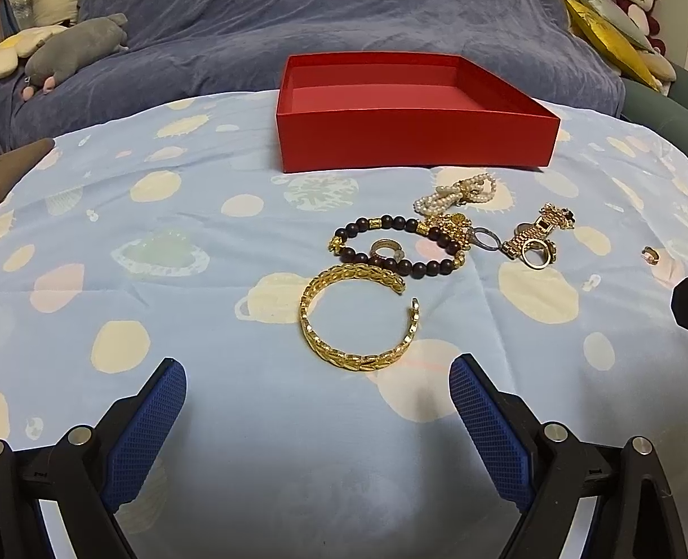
depth reading for the light blue spotted cloth located at (149,283) = 0.180 meters.
depth reading for the spot at pixel (236,119) = 0.345 meters.
depth reading for the empty red box located at (416,114) = 0.233 meters.
depth reading for the spot at pixel (231,440) = 0.124 meters.
depth reading for the spot at pixel (500,367) = 0.148 meters.
depth reading for the blue-covered sofa located at (346,1) = 0.933 meters.
the spot at pixel (334,395) camera distance = 0.141 meters.
est. distance the empty red box located at (416,114) to the blue-covered sofa located at (346,1) = 1.092 meters.
